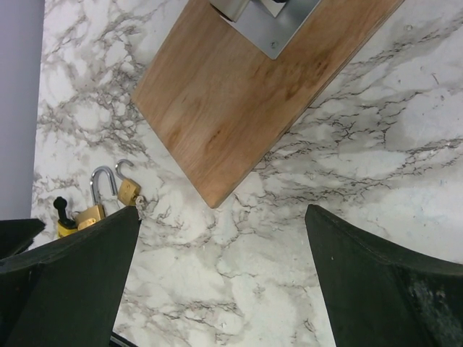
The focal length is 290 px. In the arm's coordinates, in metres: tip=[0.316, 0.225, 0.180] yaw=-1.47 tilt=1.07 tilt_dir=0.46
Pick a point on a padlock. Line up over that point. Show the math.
Padlock: at (129, 191)
Where the gripper would land: (316, 206)
Offset right in the picture: about -0.274 m
Offset up in the picture: about 0.023 m
Picture right, in the arm's axes = (cos(yaw), sin(yaw)) = (cos(-1.47), sin(-1.47)) = (0.101, -0.995)
Picture up, in the arm's axes = (-sin(yaw), cos(yaw)) = (0.995, 0.101)
Move = offset right * picture right + offset up * picture up = -0.274 * (0.101, -0.995) + 0.023 * (0.995, 0.101) = (-0.005, 0.275) m
Goal = tip + move = (0.316, 0.225) + (-0.005, 0.275) = (0.311, 0.500) m
Length of the move = sqrt((-0.005)^2 + 0.275^2) = 0.275 m
Lined up before the move (within 0.02 m)? 0.275 >= 0.02, so no
